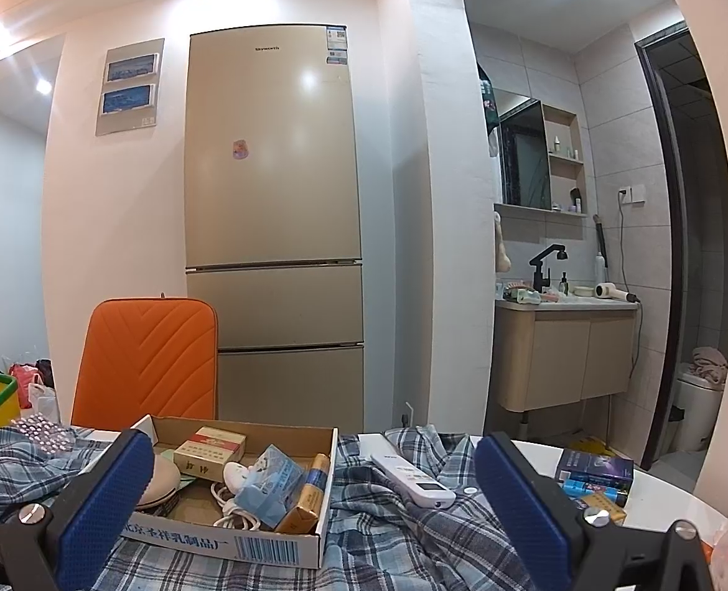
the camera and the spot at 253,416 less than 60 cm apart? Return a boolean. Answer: false
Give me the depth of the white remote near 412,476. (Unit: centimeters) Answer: roughly 34.5 cm
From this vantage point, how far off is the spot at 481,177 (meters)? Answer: roughly 1.271 m
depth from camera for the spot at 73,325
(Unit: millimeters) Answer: roughly 1426 mm
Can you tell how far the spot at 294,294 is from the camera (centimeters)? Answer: roughly 110.2 cm
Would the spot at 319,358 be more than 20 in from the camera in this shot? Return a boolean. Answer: true
